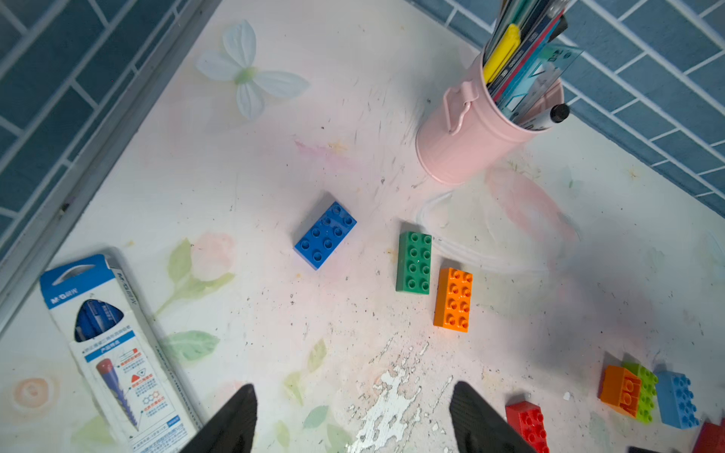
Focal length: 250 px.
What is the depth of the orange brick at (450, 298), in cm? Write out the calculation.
Real size: about 3.8 cm
Edge pixels: (437, 297), (470, 301)
Size in the image = sqrt((470 - 437)^2 + (301 - 297)^2) = 33 px
Distance = focal length * real size / size in the image = 250 * 3.8 / 33 = 28.8 cm
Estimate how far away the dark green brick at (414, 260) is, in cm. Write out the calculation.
Real size: about 6.4 cm
Edge pixels: (412, 292), (416, 232)
Size in the image = sqrt((416 - 412)^2 + (292 - 232)^2) = 60 px
Distance = focal length * real size / size in the image = 250 * 6.4 / 60 = 26.7 cm
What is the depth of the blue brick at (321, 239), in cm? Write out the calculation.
Real size: about 6.6 cm
Edge pixels: (304, 259), (347, 212)
Size in the image = sqrt((347 - 304)^2 + (259 - 212)^2) = 64 px
Distance = focal length * real size / size in the image = 250 * 6.6 / 64 = 25.8 cm
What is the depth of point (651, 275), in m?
0.412
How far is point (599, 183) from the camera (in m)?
0.421
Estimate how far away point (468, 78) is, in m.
0.243
